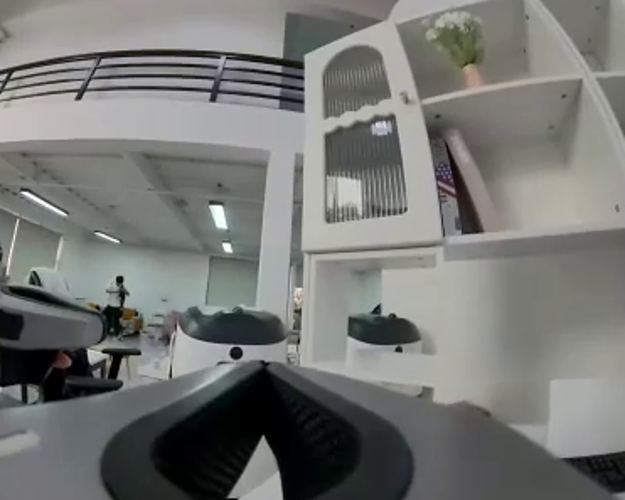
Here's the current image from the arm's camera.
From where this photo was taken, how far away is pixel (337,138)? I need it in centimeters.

about 58.0 centimeters

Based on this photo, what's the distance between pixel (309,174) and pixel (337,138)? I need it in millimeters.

about 109 millimeters

